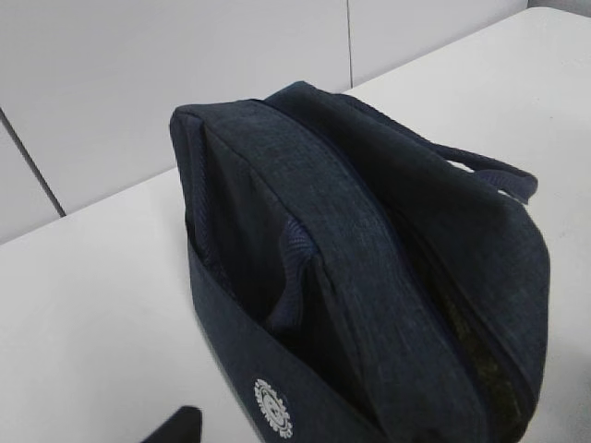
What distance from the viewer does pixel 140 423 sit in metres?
0.335

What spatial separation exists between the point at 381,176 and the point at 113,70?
0.344 metres

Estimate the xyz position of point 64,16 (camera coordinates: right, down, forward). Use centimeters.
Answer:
(-21.0, -17.3, 41.0)

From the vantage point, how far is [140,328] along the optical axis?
0.389 meters

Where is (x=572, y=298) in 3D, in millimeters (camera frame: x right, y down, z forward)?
(224, 73, 373)

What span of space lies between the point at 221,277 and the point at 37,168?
0.301 meters

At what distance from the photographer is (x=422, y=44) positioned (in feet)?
2.224

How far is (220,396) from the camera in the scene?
13.47 inches

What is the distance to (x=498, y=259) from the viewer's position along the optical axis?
0.618ft

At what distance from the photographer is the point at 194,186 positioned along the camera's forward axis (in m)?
0.282

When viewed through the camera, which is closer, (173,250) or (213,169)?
(213,169)

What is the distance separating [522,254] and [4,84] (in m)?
0.442

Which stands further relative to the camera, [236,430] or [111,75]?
[111,75]

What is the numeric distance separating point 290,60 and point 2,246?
382 mm

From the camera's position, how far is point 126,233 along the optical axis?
46.4 centimetres

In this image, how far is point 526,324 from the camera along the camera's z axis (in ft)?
0.571

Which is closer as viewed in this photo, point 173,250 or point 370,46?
point 173,250

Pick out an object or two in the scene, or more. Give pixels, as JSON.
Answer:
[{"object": "bag", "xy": [369, 277]}]
